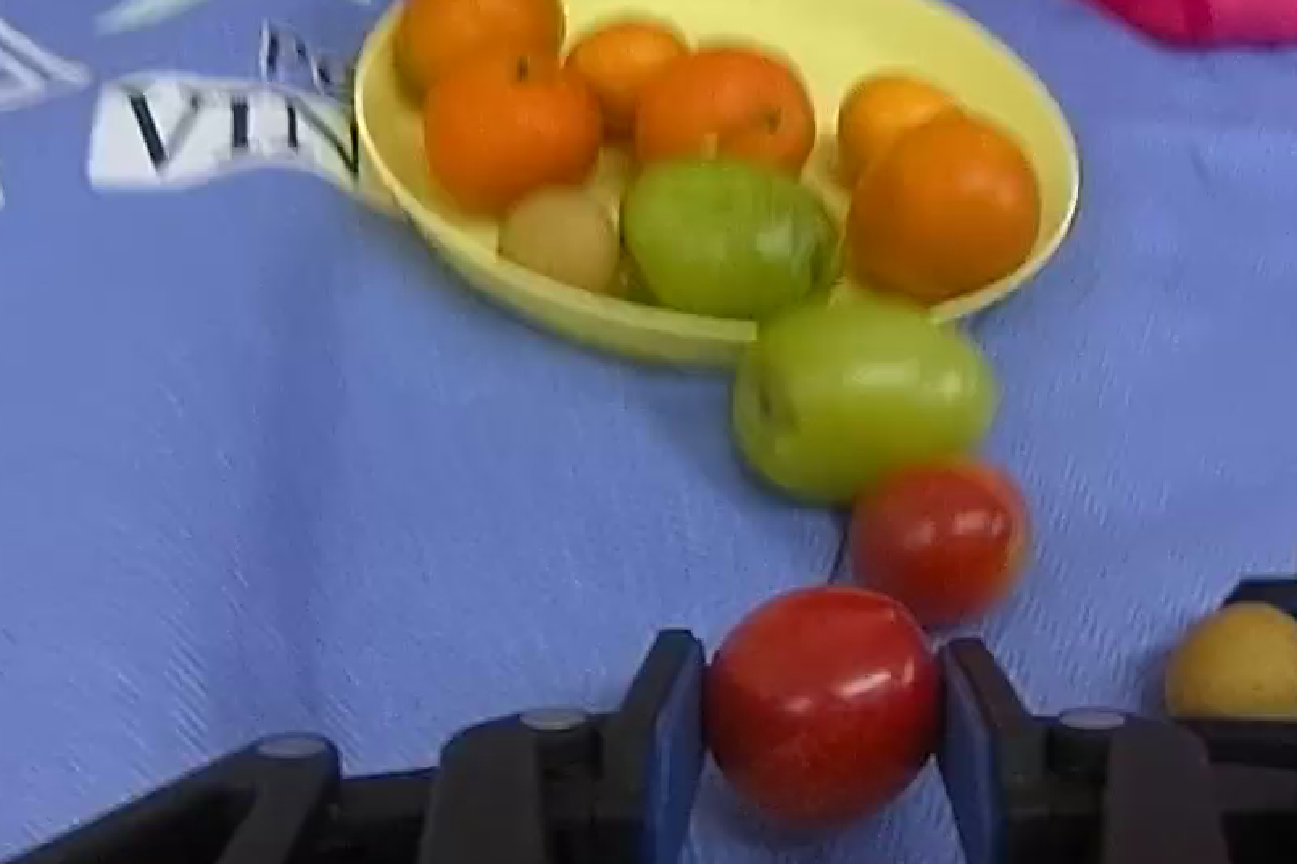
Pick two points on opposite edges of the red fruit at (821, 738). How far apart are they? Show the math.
True size ~ 3.0 cm
Edge pixels: (821, 587), (821, 829)
Size in the image = 829 - 587 = 242 px
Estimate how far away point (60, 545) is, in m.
0.167
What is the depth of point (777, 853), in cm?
16.2
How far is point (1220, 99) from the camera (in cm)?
39.4
